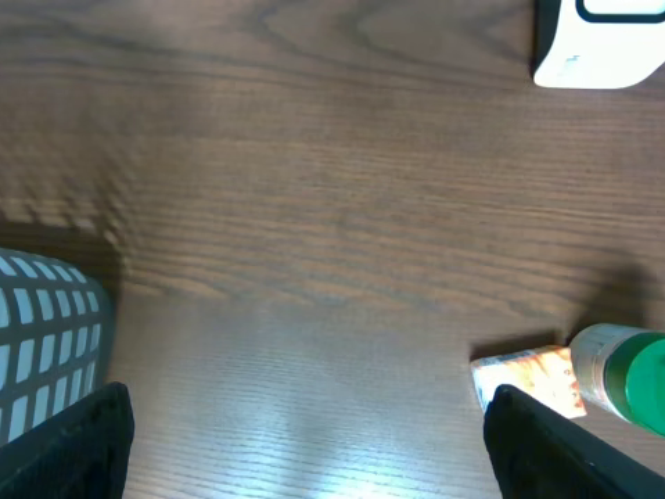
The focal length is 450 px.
[request] Depth comparison between point x=171, y=347 and point x=28, y=262: which is farther?
[reply] point x=171, y=347
[request] I'd like the distance from the camera to point x=518, y=266. I need it in inches. Digits only.
[reply] 15.4
[request] What's the distance between point x=28, y=262 and point x=45, y=61 in inches? Digits only.
[reply] 9.2
[request] which one is more distant point x=45, y=61 or point x=565, y=392
[reply] point x=45, y=61
